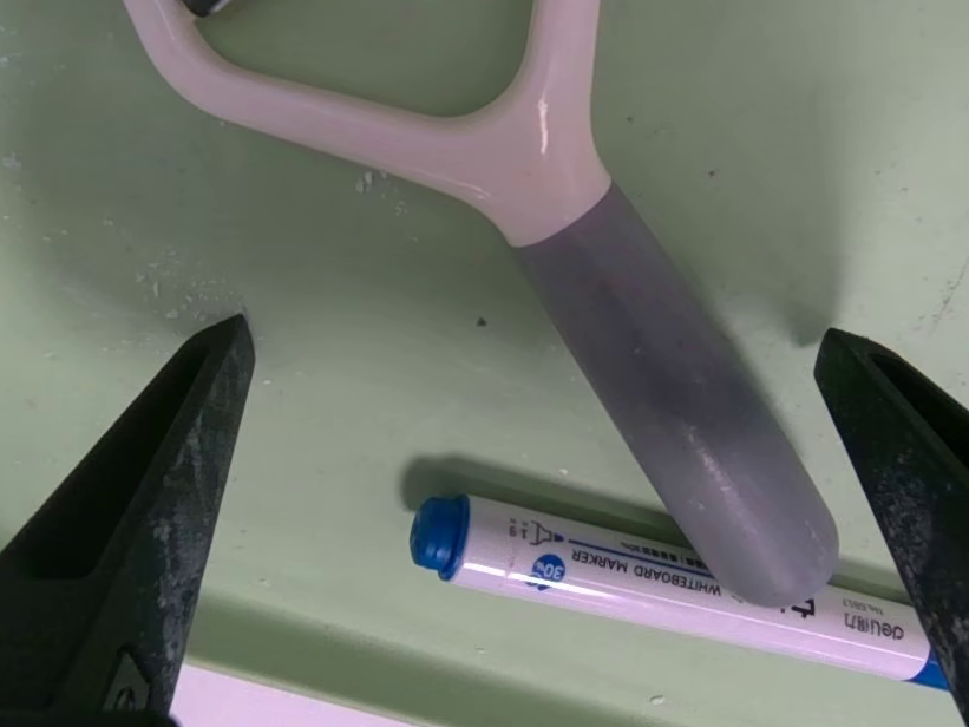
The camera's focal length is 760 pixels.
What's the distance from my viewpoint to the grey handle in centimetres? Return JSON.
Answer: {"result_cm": 11}
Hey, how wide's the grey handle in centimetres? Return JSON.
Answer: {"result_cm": 2}
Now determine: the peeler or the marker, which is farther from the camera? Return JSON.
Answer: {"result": "marker"}
